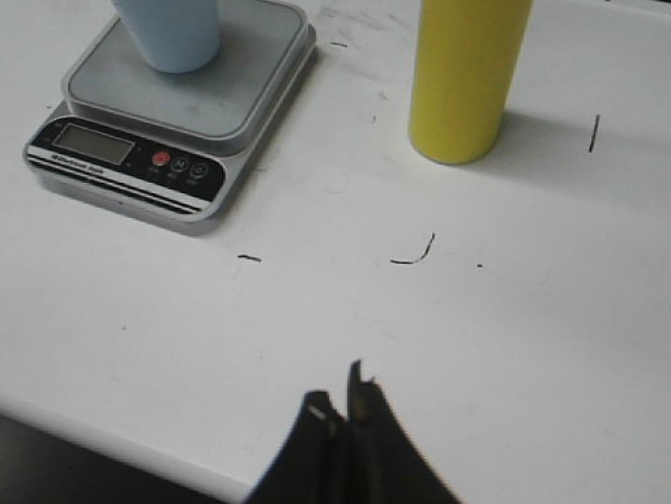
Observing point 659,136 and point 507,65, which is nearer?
point 507,65

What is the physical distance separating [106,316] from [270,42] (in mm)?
228

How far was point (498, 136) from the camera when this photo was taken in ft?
1.54

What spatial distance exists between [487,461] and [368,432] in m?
0.27

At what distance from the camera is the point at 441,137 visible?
0.43m

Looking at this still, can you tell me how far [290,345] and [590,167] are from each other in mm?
244

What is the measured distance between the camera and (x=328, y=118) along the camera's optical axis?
0.48 metres

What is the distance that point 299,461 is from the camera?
86 millimetres

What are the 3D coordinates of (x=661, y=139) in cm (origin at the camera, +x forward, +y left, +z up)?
(46.4, -23.2, 8.0)

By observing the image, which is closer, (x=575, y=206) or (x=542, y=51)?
(x=575, y=206)

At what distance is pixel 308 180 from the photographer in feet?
1.48

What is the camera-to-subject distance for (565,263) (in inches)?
16.12

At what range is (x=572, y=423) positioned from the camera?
1.157 ft

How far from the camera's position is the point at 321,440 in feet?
0.30

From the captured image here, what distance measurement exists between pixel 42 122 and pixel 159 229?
0.468ft

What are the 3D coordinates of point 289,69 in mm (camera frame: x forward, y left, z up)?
(476, 34, 134)

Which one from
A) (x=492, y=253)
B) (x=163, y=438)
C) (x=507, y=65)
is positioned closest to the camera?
(x=163, y=438)

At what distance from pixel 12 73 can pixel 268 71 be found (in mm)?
218

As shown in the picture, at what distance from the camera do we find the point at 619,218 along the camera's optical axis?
42.7 centimetres

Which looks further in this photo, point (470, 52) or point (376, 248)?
point (376, 248)

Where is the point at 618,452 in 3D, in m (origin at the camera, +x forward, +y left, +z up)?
(0.344, -0.150, -0.107)

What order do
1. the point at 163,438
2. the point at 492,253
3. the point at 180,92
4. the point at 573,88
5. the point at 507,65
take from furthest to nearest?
the point at 573,88
the point at 180,92
the point at 492,253
the point at 507,65
the point at 163,438

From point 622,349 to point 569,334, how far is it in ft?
0.10
